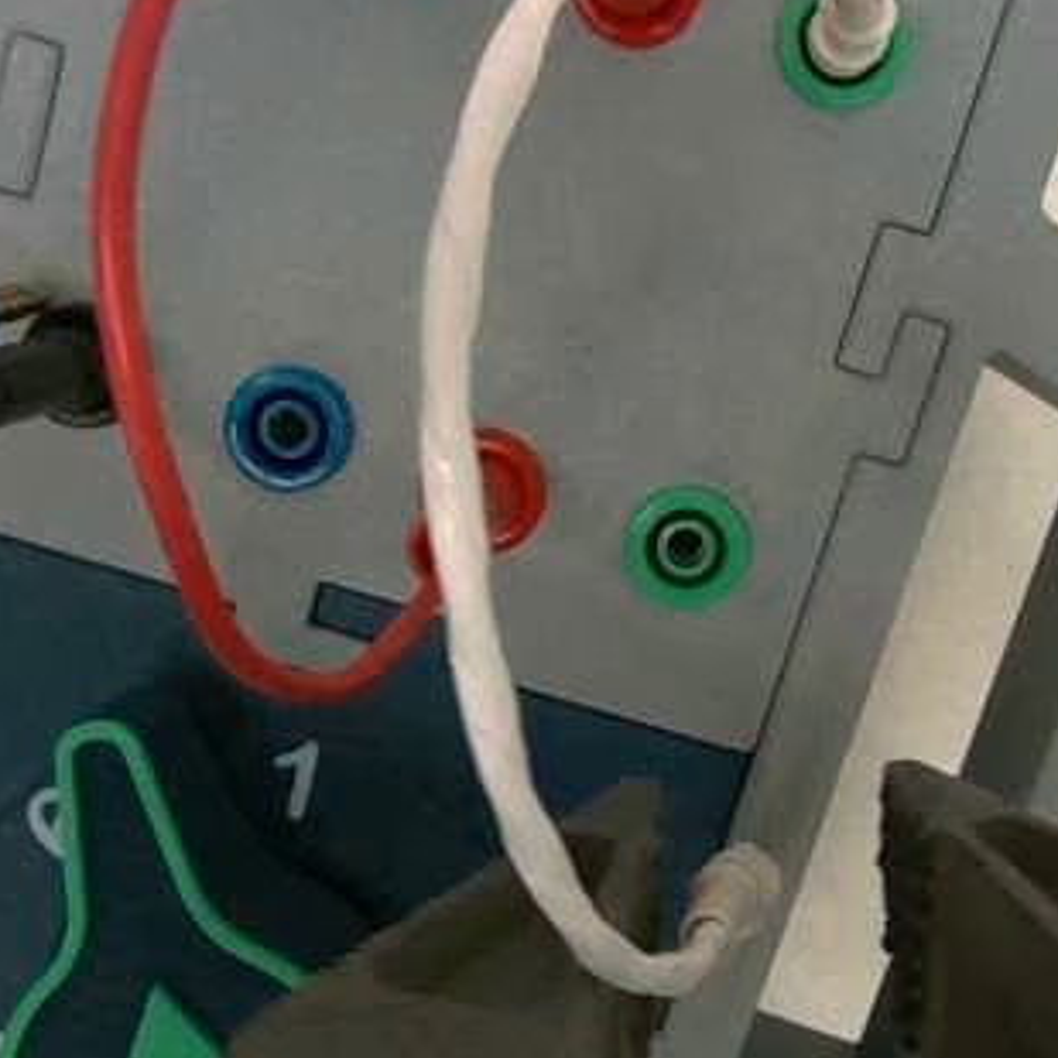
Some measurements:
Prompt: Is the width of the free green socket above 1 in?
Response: no

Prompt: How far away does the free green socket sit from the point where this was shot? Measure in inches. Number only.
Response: 6

